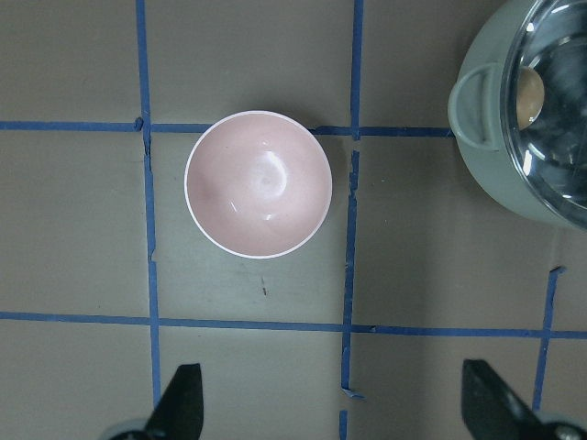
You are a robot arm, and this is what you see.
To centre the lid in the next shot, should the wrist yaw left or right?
right
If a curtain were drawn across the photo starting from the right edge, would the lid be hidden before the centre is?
yes
